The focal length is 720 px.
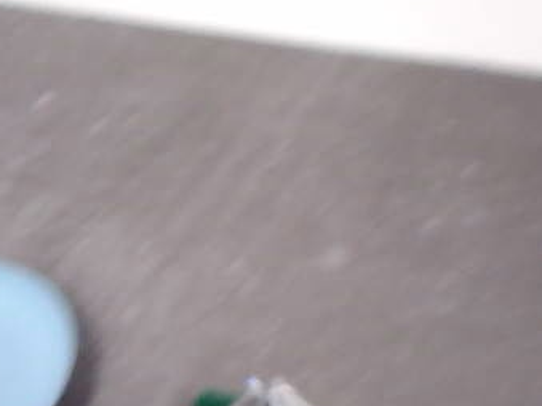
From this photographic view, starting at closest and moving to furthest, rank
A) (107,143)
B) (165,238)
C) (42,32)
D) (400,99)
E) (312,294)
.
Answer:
(312,294) → (165,238) → (107,143) → (400,99) → (42,32)

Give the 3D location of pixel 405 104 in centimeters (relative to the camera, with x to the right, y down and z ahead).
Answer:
(13.1, -9.5, 71.6)

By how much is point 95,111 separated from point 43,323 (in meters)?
0.303

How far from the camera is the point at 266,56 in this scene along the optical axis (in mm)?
804

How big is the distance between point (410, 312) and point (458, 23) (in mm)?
386

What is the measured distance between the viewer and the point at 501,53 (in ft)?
2.507

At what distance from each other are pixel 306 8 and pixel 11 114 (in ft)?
1.079

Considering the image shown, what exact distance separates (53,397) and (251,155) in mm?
301

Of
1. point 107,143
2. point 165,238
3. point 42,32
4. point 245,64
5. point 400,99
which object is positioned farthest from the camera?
point 42,32

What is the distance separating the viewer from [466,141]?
663mm

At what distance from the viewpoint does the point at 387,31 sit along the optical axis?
79.1cm

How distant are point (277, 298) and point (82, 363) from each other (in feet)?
0.459

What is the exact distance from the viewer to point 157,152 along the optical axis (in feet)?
2.161

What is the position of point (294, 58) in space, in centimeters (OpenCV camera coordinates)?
(2.6, -15.6, 79.9)

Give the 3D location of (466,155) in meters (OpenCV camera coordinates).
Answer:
(0.172, -0.041, 0.644)

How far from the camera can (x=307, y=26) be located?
0.818m

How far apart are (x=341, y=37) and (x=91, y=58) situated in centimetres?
27.5

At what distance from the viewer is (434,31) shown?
77.4cm

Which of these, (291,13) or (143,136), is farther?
(291,13)

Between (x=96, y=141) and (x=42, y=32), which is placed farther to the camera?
(x=42, y=32)

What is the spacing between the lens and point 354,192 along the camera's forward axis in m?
0.604

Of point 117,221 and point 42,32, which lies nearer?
point 117,221

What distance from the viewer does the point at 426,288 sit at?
1.675 ft
